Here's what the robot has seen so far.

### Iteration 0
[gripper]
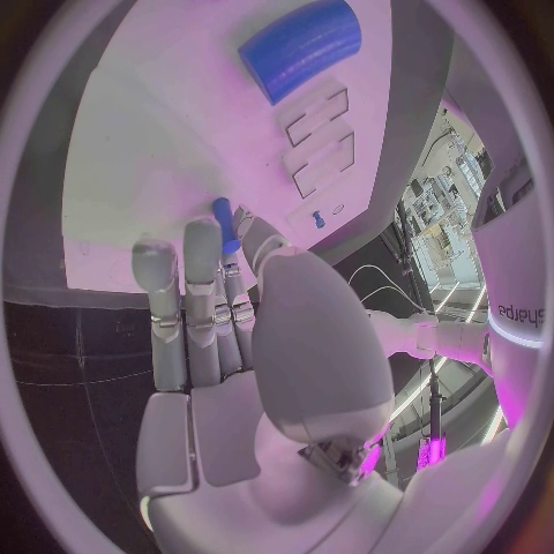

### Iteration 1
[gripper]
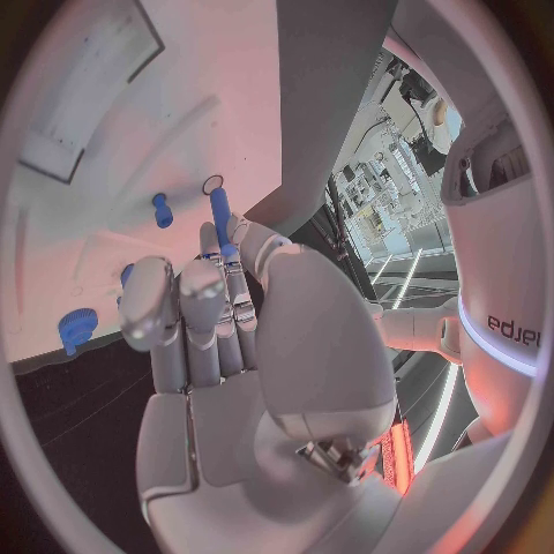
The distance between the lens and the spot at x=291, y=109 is 4.7 in.
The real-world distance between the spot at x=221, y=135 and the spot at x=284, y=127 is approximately 2.9 in.
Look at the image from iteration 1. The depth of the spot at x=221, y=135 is 3.9 in.
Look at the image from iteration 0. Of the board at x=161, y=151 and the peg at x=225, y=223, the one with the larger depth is the peg.
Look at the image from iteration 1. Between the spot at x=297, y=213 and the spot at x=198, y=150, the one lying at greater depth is the spot at x=297, y=213.
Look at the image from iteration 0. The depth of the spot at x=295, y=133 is 4.0 in.
